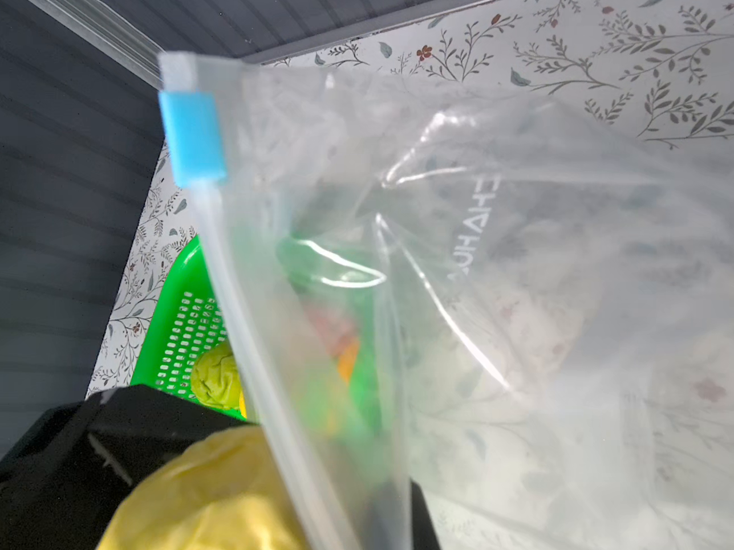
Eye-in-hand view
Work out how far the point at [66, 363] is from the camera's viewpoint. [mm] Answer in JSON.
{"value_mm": 661}
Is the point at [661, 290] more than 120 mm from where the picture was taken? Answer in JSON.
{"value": true}
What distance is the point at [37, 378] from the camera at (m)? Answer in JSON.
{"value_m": 0.636}
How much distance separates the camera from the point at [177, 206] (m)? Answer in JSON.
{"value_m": 0.633}
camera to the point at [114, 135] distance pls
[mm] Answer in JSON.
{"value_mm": 695}
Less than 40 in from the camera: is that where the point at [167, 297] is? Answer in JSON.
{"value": true}
